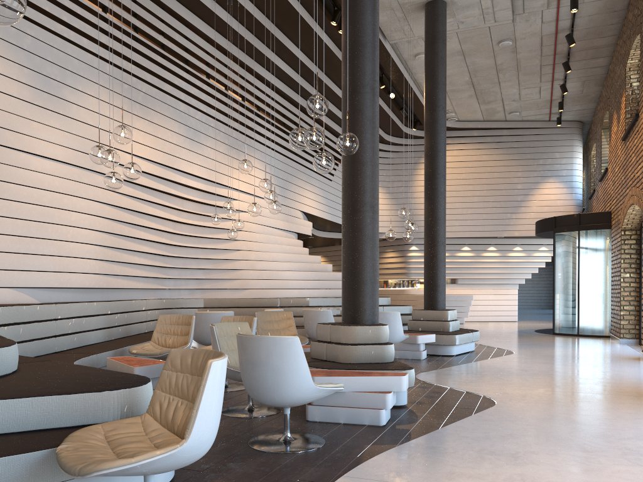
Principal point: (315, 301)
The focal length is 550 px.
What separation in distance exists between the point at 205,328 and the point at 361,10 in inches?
173

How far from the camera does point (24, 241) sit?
5856 mm

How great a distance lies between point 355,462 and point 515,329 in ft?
41.6

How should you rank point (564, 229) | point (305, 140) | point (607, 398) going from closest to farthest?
point (305, 140) → point (607, 398) → point (564, 229)

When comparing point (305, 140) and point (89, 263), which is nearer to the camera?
point (305, 140)

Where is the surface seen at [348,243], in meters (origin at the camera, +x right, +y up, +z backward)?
(0.33, 0.57, -5.47)

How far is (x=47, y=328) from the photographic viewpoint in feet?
18.9

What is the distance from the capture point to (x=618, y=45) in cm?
1116

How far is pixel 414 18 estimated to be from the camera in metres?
10.1

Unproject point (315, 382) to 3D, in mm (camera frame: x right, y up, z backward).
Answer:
(3, -601, -4073)

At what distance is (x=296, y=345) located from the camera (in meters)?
3.49

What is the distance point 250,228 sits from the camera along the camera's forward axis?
34.3ft

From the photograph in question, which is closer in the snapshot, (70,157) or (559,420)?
(559,420)

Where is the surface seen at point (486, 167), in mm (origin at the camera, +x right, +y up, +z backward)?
(5287, 4112, -17027)

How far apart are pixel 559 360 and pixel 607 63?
8067mm

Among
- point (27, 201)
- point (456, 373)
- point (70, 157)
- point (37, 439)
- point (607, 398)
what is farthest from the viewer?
point (456, 373)

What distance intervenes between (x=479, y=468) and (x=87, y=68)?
20.7 ft

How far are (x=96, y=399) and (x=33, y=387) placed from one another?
351mm

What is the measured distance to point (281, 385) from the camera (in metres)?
3.51

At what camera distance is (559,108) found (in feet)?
48.0

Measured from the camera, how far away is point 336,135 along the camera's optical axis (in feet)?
48.8

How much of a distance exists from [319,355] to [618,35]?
33.0ft

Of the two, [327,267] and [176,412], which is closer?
[176,412]
